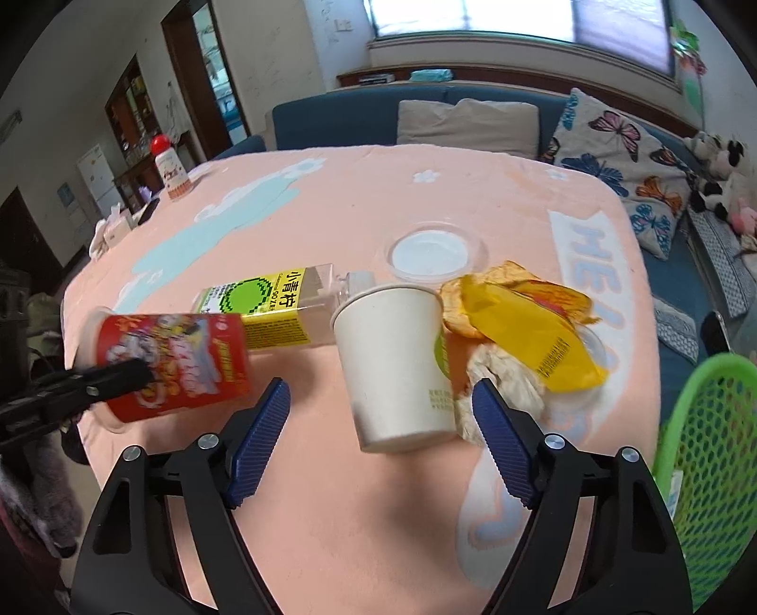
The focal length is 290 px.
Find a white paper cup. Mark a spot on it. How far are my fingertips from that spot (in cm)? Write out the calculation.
Where the fingertips would meet: pixel (383, 384), depth ≈ 12.9 cm
White paper cup: pixel (387, 329), depth ≈ 15.6 cm
Ahead = object depth - fingertip depth = 15.6 - 12.9 = 2.7 cm
Right of the fingertips ≈ 0.2 cm
Down from the fingertips ≈ -2.3 cm
Distance = √(ahead² + right² + down²) = √(2.7² + 0.2² + (-2.3)²) = 3.6 cm
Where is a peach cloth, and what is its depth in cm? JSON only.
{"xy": [345, 530], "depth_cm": 13.4}
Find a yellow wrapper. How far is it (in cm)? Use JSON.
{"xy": [537, 336], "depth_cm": 13.6}
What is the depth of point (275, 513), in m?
0.14
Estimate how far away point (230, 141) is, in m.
2.30
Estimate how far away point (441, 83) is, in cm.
103.8
